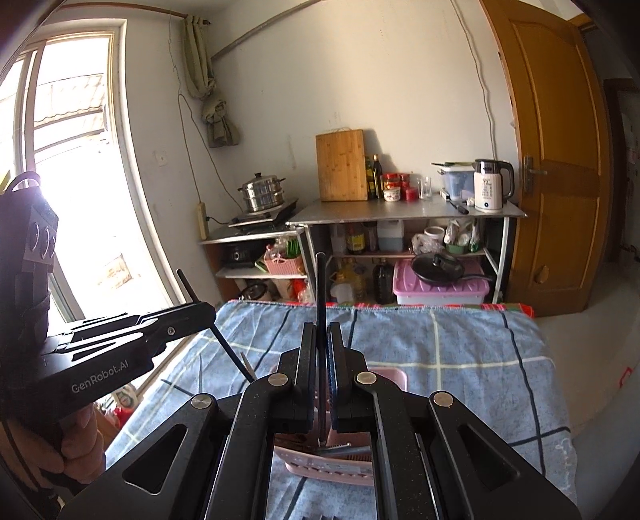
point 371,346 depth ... 44 cm
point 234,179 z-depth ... 171 cm
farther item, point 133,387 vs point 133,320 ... point 133,387
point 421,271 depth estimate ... 120 cm
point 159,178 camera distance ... 114 cm
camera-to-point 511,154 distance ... 104 cm
